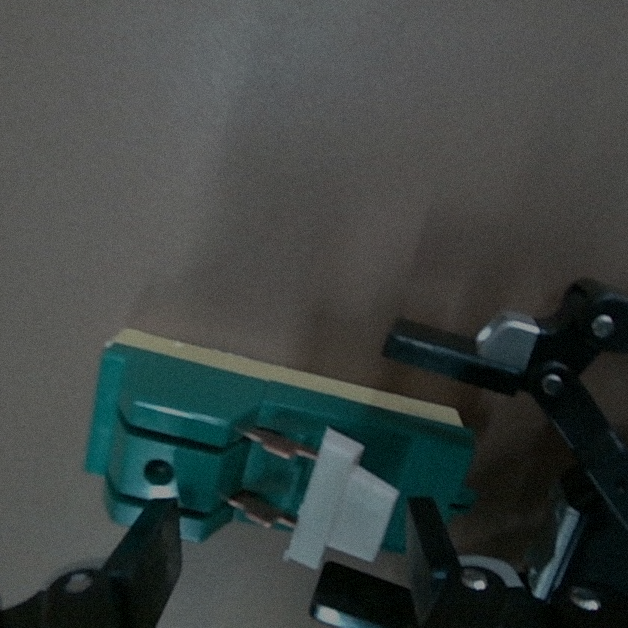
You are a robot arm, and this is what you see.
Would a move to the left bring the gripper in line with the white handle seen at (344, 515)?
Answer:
No.
